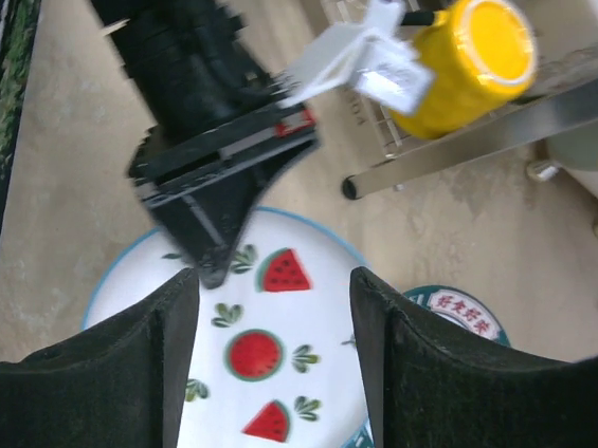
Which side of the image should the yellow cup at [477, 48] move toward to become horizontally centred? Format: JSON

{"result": "left"}

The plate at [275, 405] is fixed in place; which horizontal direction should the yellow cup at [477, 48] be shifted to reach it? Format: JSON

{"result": "left"}

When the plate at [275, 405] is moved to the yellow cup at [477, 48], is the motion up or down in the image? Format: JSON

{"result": "up"}

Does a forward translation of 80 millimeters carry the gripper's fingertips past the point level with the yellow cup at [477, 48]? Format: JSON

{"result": false}

